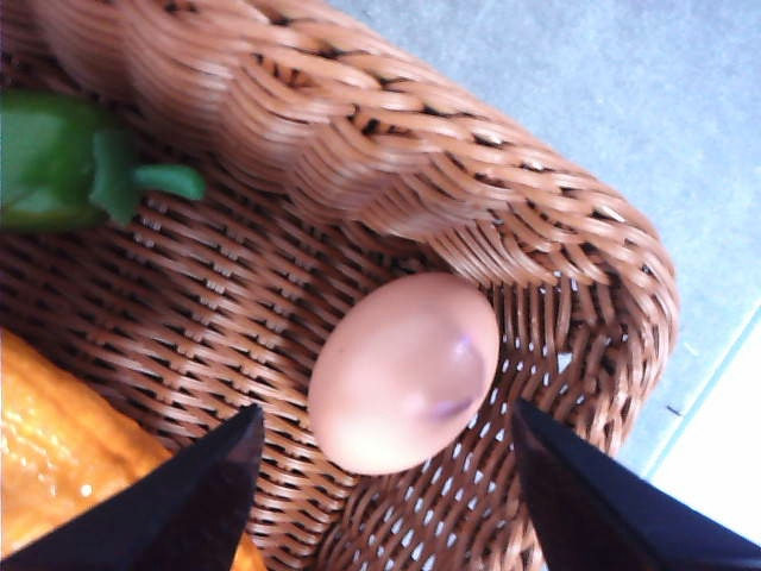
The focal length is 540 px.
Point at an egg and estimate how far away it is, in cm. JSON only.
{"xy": [404, 371], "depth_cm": 13.4}
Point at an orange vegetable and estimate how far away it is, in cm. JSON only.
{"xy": [71, 464], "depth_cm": 12.3}
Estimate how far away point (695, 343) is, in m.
0.203
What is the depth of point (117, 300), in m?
0.152
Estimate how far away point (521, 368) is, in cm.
15.0
